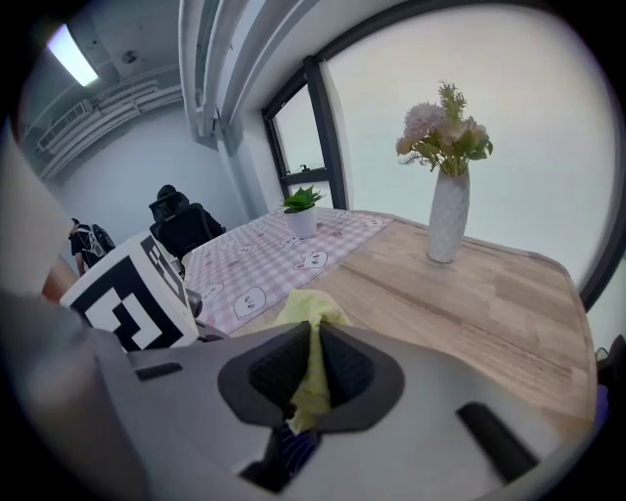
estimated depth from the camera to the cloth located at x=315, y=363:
9.6 cm.
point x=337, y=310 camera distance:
11.8 cm.
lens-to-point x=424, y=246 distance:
32.3 cm.
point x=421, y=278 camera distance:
24.7 cm.
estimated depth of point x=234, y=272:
41.2 cm.
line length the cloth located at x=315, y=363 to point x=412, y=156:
37.0 cm.
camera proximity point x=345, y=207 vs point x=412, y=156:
Point x=412, y=156.
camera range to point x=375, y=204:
100.4 cm.
